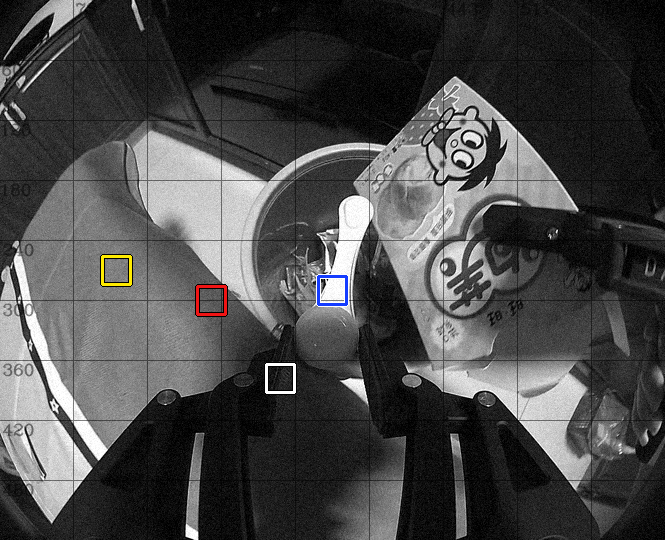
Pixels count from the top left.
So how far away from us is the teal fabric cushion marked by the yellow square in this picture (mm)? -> 149 millimetres
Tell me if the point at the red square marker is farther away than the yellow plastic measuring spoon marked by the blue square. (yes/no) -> Yes
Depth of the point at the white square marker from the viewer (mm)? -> 82 millimetres
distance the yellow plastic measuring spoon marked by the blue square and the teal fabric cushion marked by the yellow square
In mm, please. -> 167 millimetres
